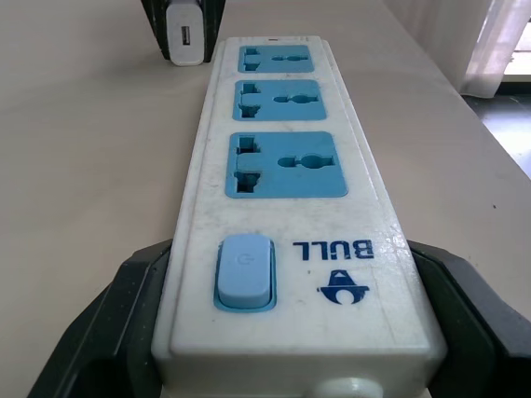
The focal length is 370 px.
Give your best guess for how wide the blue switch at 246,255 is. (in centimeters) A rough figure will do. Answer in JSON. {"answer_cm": 1}
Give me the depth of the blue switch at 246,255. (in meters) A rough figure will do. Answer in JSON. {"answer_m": 0.08}
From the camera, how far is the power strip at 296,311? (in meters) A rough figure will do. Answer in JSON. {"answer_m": 0.07}
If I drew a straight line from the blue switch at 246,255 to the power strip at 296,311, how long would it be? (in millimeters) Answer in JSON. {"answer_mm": 16}
